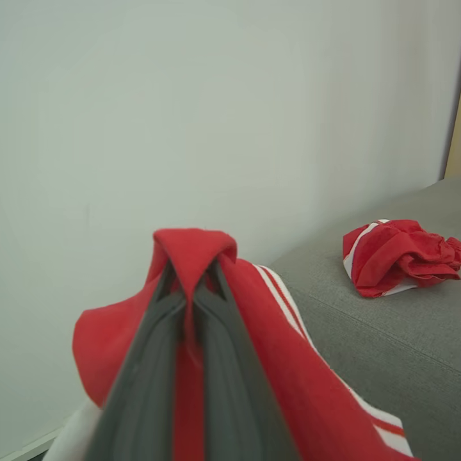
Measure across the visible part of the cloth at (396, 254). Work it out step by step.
Physical size ~ 18.8 cm
Endpoints: (344, 265), (459, 241)
Size in the image = sqrt((459 - 344)**2 + (265 - 241)**2) = 117 px
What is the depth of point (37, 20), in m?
0.403
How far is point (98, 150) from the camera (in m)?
0.501
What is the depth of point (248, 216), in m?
0.739
